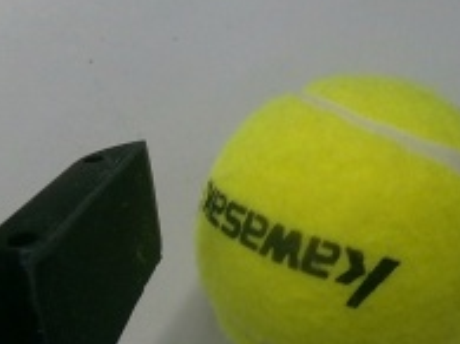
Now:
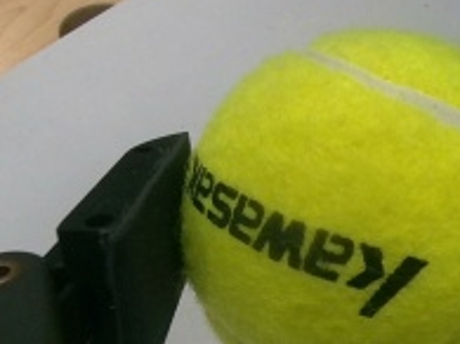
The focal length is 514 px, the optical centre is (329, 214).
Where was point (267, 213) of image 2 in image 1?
moved
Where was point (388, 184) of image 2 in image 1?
moved
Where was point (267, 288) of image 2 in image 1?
moved
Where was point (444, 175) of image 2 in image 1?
moved
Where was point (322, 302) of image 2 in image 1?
moved
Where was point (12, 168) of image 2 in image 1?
out of view
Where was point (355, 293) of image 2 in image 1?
moved
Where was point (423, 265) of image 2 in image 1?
moved
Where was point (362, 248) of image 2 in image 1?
moved
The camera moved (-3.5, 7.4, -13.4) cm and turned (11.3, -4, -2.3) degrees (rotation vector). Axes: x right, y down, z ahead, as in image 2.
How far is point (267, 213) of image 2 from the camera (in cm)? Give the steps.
Same point in image 1: it moved, so can't triangulate
Estimated depth ≈ 8.3 cm
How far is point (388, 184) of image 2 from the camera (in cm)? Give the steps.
Same point in image 1: it moved, so can't triangulate
Estimated depth ≈ 7.9 cm
